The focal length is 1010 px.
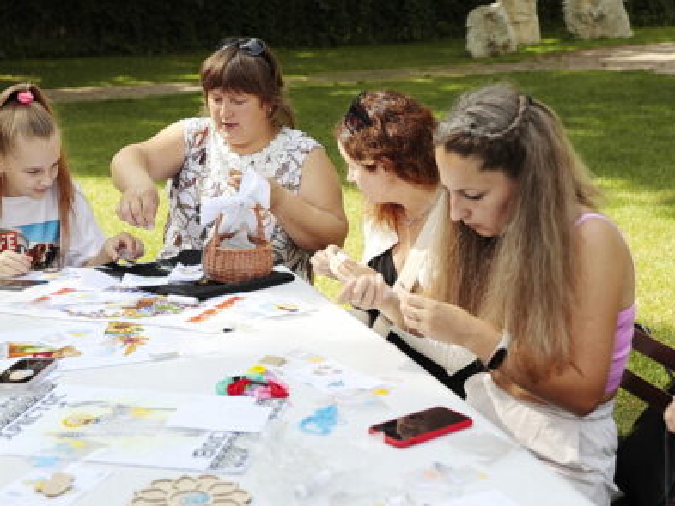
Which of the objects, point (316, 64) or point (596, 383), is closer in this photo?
point (596, 383)

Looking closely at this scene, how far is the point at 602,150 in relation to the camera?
9.55 m

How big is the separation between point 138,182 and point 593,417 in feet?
6.57

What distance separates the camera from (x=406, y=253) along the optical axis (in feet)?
11.5

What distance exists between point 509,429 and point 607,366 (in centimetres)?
31

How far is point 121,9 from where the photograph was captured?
2021 cm

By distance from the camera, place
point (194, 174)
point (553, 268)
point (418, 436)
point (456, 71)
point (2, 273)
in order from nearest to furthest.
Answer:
point (418, 436) < point (553, 268) < point (2, 273) < point (194, 174) < point (456, 71)

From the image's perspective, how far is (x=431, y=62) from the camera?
1796cm

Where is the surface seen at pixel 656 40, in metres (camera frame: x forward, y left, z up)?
(20.74, -6.31, 4.22)

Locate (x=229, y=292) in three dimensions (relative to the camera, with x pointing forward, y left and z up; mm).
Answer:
(3223, 348, -127)

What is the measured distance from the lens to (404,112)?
340 cm

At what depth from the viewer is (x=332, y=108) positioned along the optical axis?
12253 millimetres

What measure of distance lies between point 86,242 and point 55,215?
0.16 m

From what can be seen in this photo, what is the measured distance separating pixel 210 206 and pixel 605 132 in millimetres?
7673

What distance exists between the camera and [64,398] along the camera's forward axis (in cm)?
227

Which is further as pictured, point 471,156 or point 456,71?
point 456,71

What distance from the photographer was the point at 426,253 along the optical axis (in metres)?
3.08

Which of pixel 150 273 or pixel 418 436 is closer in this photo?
pixel 418 436

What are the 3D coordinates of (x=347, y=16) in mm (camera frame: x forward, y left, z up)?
(22557, -211, 5237)

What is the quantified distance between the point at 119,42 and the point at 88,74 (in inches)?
147

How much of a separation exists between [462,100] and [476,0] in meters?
22.5

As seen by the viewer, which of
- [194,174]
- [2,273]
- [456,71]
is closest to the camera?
[2,273]

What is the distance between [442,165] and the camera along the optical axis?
2.61 metres
